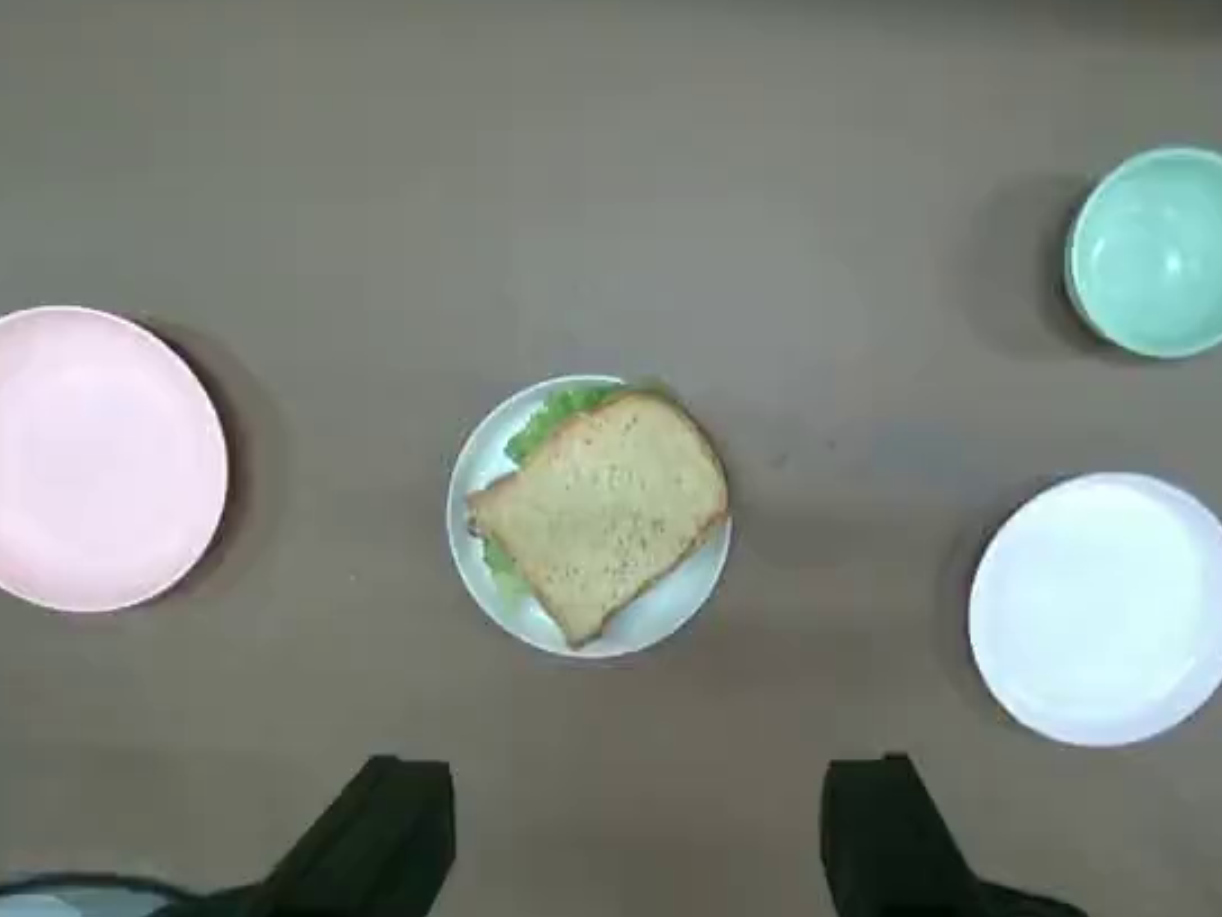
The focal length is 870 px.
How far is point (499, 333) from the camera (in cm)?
57.1
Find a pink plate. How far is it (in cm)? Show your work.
Pixel: (99, 450)
Endpoints: (99, 313), (99, 610)
Apparent size = 610 - 313 = 297 px
Physical size ~ 19.5 cm
Depth = focal length * physical size / apparent size = 870 * 19.5 / 297 = 57.1 cm
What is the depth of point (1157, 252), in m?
0.551
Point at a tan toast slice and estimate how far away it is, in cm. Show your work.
Pixel: (618, 495)
Endpoints: (522, 575), (700, 431)
Apparent size = sqrt((700 - 522)**2 + (575 - 431)**2) = 229 px
Physical size ~ 13.8 cm
Depth = focal length * physical size / apparent size = 870 * 13.8 / 229 = 52.4 cm
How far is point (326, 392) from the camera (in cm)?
57.7
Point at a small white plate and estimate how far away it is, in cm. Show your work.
Pixel: (1108, 589)
Endpoints: (1008, 709), (1208, 509)
Apparent size = sqrt((1208 - 1008)**2 + (709 - 509)**2) = 283 px
Physical size ~ 18.5 cm
Depth = focal length * physical size / apparent size = 870 * 18.5 / 283 = 56.9 cm
